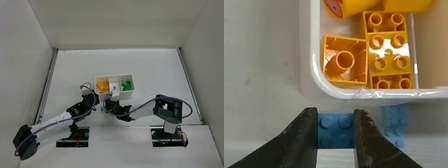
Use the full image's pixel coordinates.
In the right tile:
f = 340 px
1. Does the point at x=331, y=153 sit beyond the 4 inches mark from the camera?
Yes.
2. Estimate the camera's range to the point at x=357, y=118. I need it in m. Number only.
0.128
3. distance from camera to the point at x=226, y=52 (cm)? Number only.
23.0
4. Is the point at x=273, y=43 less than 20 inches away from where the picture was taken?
Yes.
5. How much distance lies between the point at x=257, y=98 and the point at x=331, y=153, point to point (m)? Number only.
0.064
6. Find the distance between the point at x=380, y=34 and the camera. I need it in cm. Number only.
23.7
